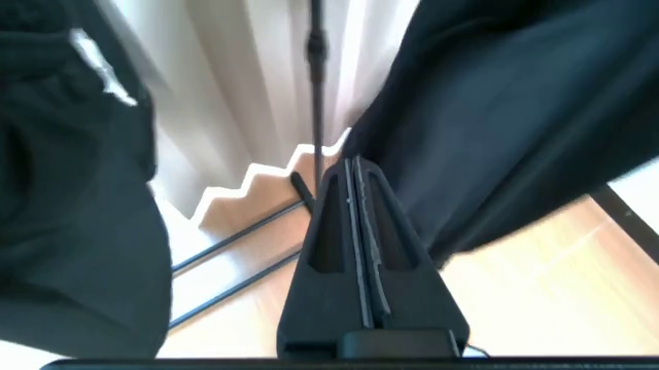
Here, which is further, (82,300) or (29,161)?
(82,300)

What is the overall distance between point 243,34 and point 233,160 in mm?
504

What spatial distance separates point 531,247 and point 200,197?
3.891 ft

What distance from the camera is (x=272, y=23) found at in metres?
0.699

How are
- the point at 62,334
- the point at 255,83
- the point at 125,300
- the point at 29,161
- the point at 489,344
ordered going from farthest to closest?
the point at 489,344
the point at 255,83
the point at 125,300
the point at 62,334
the point at 29,161

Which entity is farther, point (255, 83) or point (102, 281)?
point (255, 83)

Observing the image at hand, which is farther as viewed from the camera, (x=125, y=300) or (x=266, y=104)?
(x=266, y=104)

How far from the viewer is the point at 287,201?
4.183 feet

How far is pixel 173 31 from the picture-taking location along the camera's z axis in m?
0.618

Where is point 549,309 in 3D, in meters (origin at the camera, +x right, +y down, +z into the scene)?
(0.730, 0.408, 1.078)

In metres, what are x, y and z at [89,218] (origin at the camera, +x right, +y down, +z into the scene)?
(-0.257, 0.036, 0.358)

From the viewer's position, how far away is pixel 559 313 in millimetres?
1073

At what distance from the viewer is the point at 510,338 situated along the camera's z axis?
3.413 ft

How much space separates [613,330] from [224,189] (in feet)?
4.523

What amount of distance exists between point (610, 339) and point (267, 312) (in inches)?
42.87

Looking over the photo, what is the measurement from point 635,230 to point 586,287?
0.933ft

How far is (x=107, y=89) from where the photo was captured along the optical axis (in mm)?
410

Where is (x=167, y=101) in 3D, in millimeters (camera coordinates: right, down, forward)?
(-354, -188, 738)

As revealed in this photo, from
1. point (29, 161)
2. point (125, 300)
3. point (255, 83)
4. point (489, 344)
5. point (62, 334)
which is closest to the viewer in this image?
point (29, 161)

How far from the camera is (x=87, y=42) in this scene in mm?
351

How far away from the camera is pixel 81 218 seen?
0.346m

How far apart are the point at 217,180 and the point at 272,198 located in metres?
0.218

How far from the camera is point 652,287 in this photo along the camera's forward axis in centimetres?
110.5
